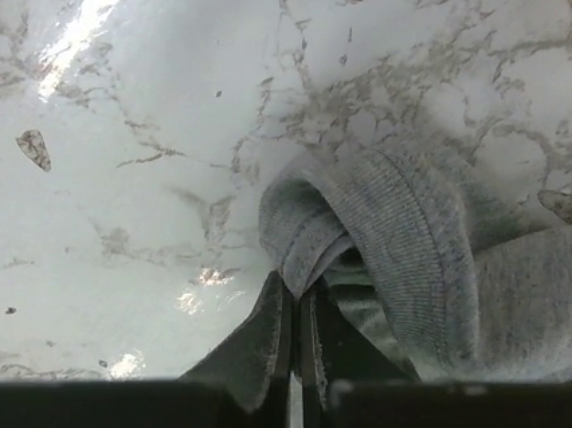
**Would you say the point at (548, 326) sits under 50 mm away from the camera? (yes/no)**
No.

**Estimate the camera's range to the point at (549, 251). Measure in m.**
0.133 m.

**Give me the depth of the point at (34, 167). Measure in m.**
0.136 m.

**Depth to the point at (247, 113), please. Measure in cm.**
13.2 cm.

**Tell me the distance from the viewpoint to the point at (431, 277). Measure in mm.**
115 mm.

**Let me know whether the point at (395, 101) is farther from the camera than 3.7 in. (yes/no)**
Yes.

